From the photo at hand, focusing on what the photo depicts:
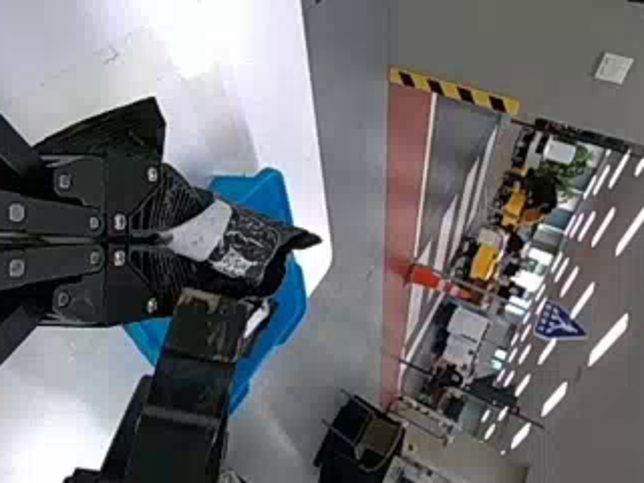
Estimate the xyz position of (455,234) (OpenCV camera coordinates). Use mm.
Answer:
(2083, -109, 6682)

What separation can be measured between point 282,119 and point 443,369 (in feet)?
25.915

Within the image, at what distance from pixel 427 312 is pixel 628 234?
3167 millimetres

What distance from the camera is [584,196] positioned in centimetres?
882.7

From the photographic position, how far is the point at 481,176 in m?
6.743

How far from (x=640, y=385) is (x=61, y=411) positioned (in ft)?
16.604

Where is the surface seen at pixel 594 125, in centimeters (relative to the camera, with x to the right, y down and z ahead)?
(140.4, -59.7, 216.0)

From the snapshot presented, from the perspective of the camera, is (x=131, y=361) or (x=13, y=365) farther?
(x=131, y=361)

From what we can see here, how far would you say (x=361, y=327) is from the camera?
4.274m

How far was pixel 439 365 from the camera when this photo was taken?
25.819 feet

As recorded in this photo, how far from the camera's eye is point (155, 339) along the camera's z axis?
1.528 feet

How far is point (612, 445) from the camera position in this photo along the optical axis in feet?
13.289

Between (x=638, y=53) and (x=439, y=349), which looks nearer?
(x=638, y=53)

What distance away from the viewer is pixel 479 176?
662.2 centimetres

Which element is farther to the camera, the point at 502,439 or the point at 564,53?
the point at 502,439

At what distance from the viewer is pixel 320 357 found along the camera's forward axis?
355.0 centimetres

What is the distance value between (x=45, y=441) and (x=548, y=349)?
7730mm
